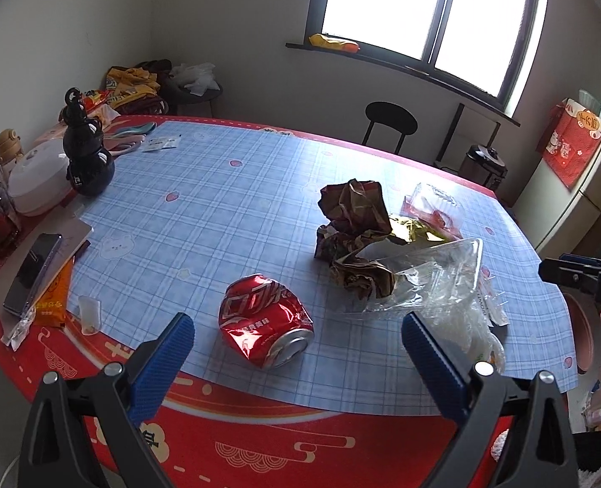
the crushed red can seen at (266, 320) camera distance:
27.6cm
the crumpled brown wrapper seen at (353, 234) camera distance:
33.3cm
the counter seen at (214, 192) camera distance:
44.7cm
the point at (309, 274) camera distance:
35.8cm
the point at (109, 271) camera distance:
30.3cm
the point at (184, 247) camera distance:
35.6cm
